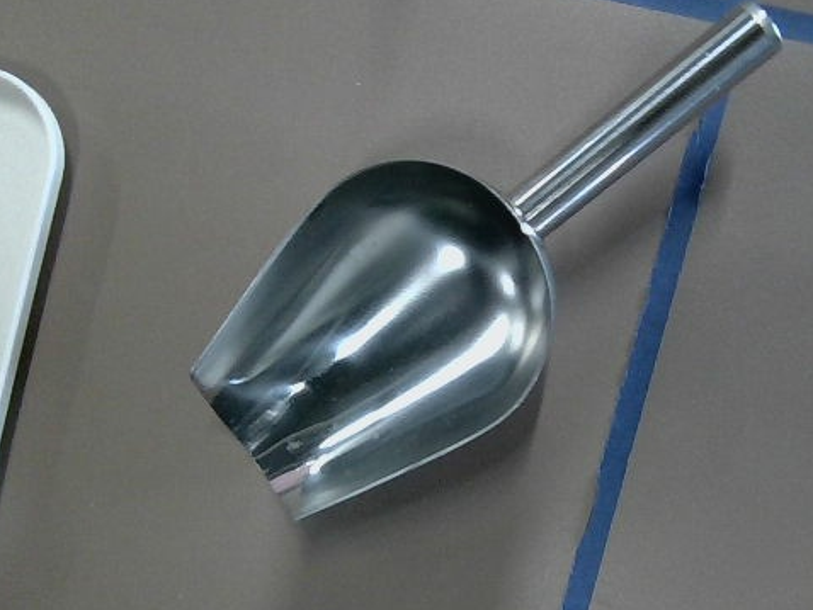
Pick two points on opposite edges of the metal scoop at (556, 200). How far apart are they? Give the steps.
True size ≈ 23.1 cm
Edges: (239, 437), (777, 36)
Size in the image = √((777 − 239)² + (437 − 36)²) = 671 px
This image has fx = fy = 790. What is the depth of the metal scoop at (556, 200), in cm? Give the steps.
Distance from the camera = focal length × true size ÷ size in the image = 790 × 23.1 ÷ 671 = 27.2 cm
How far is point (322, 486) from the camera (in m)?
0.288
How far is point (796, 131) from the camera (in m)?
0.286
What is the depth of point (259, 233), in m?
0.312
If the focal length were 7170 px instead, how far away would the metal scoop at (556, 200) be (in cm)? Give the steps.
Distance from the camera = focal length × true size ÷ size in the image = 7170 × 23.1 ÷ 671 = 246.8 cm
